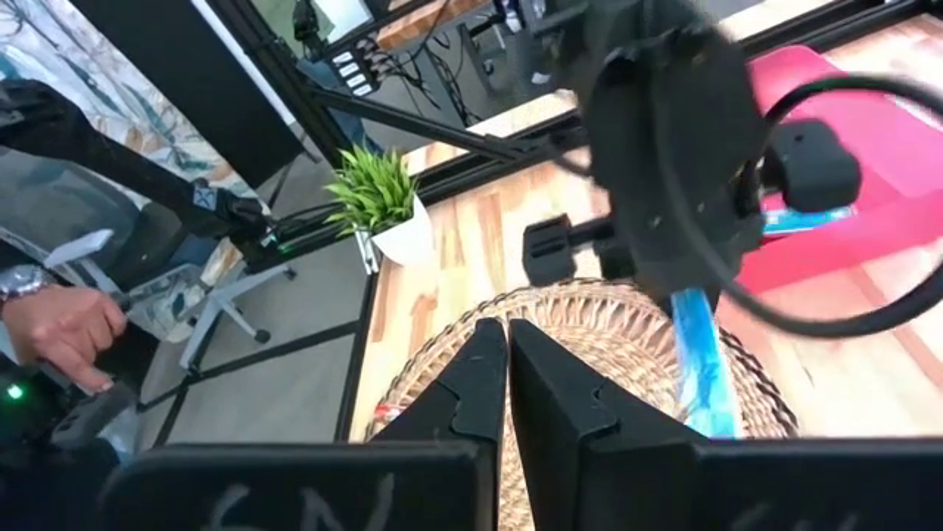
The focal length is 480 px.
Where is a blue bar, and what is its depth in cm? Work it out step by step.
Position in the image: (709, 396)
Opposite edges: (681, 370), (726, 359)
Size in the image = √((726 - 681)² + (370 - 359)²) = 46 px
Real size ≈ 2.7 cm
Depth = focal length × real size / size in the image = 480 × 2.7 / 46 = 28.2 cm
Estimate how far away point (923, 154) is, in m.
0.378
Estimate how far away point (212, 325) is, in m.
2.390
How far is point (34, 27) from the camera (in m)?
2.170
